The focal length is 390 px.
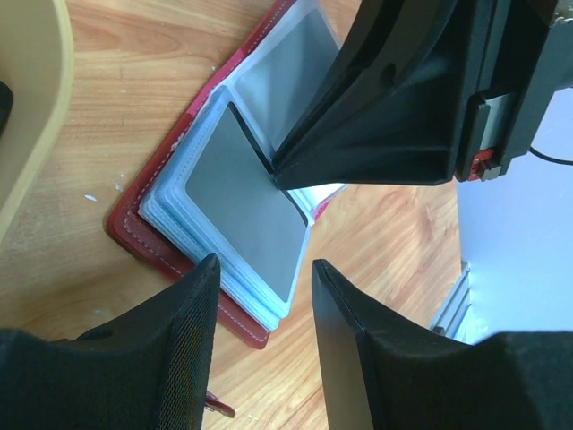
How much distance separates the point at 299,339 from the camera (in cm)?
22.6

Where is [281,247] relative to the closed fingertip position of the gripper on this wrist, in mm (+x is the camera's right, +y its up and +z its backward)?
(5, 4, -43)

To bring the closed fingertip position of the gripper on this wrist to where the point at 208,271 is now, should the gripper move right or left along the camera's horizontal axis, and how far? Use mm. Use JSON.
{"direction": "left", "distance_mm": 18}

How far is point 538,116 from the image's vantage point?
0.139m

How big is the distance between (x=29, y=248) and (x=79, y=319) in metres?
0.028

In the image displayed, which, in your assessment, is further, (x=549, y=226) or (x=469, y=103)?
(x=549, y=226)

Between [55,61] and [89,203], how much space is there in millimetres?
57

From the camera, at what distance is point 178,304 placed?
95 mm

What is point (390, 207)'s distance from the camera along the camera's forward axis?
353 mm

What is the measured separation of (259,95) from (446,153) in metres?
0.087

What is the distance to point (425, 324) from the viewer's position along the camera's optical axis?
17.23 inches

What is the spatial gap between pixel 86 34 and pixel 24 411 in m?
0.125

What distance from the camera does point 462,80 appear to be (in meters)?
0.128

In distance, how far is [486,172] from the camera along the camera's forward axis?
0.160 m

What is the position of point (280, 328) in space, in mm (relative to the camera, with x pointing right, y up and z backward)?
(-3, -62, -211)

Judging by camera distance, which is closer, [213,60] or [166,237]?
[166,237]

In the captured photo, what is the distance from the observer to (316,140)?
16.8cm

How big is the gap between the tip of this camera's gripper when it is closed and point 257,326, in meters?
0.050

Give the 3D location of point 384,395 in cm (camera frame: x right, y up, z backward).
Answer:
(1.5, -2.7, -5.8)

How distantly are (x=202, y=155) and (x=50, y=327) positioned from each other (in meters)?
0.078

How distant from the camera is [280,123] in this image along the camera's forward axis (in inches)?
7.74

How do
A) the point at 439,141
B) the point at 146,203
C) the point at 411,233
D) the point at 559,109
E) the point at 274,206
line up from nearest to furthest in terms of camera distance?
the point at 146,203, the point at 439,141, the point at 274,206, the point at 411,233, the point at 559,109

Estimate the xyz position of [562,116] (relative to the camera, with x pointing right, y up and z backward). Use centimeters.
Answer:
(36.6, 13.0, -52.6)

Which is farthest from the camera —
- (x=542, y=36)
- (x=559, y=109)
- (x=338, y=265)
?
(x=559, y=109)

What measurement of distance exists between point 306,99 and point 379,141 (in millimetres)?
63

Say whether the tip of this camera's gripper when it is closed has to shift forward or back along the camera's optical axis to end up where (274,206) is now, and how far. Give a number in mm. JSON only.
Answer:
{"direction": "forward", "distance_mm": 42}
